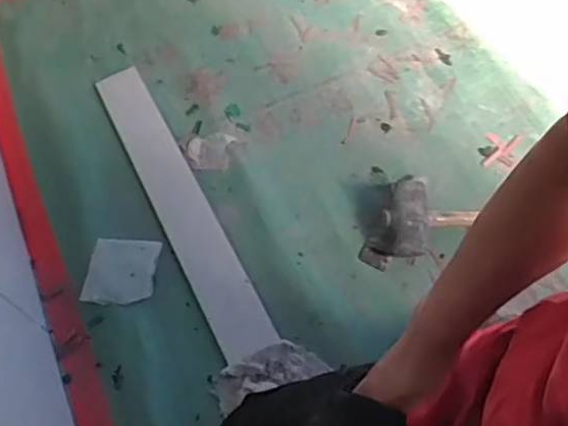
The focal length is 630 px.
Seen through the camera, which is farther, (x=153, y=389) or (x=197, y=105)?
(x=197, y=105)

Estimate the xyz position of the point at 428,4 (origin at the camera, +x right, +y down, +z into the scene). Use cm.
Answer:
(27.8, -40.0, 119.1)

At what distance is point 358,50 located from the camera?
3.777ft

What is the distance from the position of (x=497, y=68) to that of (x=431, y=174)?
0.246 metres

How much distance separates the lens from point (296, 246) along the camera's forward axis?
98.7cm

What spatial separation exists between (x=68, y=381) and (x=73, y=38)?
63.4 centimetres

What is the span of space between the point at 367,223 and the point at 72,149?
51.4 cm

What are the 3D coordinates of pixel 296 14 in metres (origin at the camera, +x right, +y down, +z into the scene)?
(0.024, -0.383, 1.192)

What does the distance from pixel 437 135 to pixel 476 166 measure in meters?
0.083

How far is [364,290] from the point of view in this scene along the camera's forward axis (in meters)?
0.955

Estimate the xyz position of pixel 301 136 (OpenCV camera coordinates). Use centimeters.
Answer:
(3.0, -13.4, 108.0)

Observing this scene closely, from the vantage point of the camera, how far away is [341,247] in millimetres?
989

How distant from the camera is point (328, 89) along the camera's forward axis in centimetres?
111.7

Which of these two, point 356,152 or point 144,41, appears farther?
point 144,41

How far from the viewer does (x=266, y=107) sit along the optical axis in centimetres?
110.0

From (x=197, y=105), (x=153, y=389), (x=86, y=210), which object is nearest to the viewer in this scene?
(x=153, y=389)

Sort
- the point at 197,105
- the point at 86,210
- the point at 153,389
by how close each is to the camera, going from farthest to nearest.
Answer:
the point at 197,105 > the point at 86,210 > the point at 153,389

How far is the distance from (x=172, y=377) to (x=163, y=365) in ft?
0.075

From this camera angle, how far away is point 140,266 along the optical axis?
3.187ft

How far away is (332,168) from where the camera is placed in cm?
105.1

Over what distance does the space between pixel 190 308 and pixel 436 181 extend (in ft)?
1.471

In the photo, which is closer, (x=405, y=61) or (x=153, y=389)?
(x=153, y=389)

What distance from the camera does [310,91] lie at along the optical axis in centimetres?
111.2
